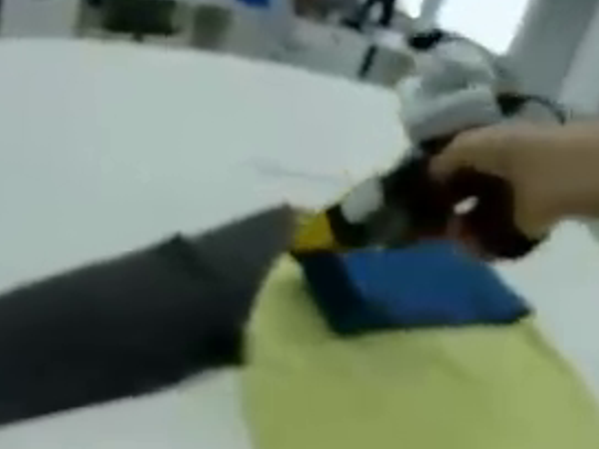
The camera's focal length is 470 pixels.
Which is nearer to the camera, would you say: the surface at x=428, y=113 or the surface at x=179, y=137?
Should be the surface at x=428, y=113.
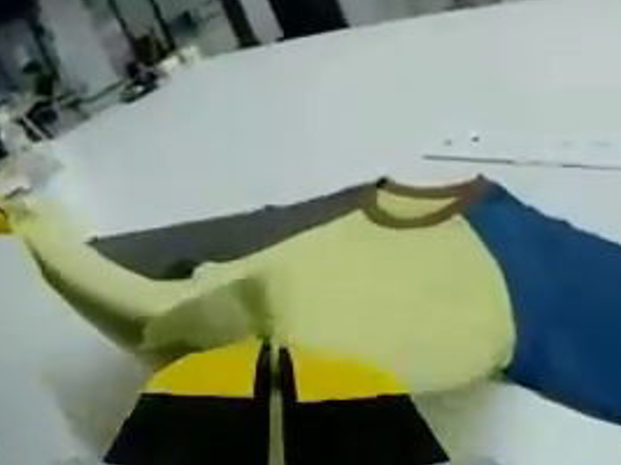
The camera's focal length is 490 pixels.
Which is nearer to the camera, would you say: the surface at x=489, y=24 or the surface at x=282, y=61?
Should be the surface at x=489, y=24.
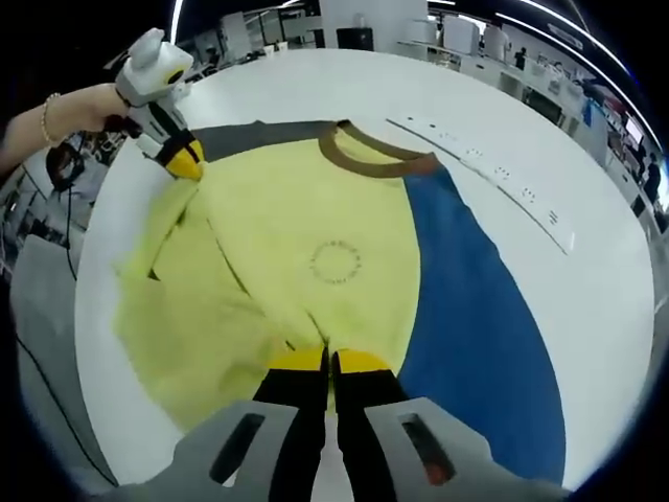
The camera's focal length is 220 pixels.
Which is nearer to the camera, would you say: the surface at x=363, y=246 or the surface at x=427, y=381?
Should be the surface at x=427, y=381.
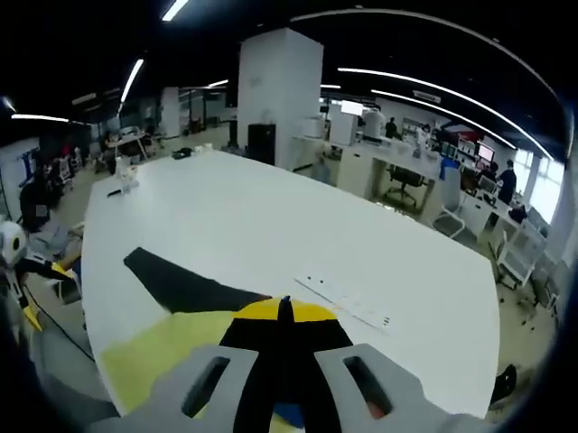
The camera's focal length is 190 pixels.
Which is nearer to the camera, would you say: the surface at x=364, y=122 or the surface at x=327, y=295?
Should be the surface at x=327, y=295.
